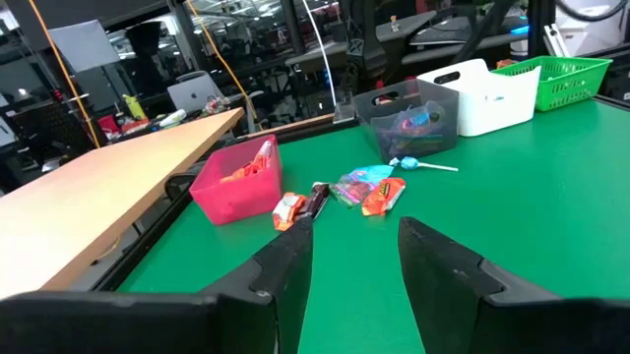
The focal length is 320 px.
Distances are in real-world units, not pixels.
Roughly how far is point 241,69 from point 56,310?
3021mm

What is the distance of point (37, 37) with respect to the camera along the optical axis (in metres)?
2.19

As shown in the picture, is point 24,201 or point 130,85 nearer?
point 24,201

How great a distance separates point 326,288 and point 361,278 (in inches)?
1.41

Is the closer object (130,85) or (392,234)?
(392,234)

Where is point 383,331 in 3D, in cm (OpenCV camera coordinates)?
(5.2, 12.0, 25.1)

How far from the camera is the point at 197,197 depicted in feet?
1.48

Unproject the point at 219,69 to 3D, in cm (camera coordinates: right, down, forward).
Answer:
(-85.1, -95.7, 273.5)

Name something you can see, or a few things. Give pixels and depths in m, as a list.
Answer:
- blue lollipop (418,165): 0.474 m
- red bin (236,182): 0.448 m

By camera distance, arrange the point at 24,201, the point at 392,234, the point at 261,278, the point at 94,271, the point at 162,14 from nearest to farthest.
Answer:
1. the point at 261,278
2. the point at 392,234
3. the point at 94,271
4. the point at 24,201
5. the point at 162,14

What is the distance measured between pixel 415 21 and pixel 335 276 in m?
1.04

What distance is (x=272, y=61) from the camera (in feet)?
9.26

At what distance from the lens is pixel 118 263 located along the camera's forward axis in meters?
0.44

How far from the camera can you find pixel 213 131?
3.310 feet

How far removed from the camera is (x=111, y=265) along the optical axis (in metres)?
0.43

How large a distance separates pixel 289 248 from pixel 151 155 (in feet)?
3.28

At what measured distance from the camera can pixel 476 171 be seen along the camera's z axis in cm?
42.2

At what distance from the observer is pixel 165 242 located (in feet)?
1.59
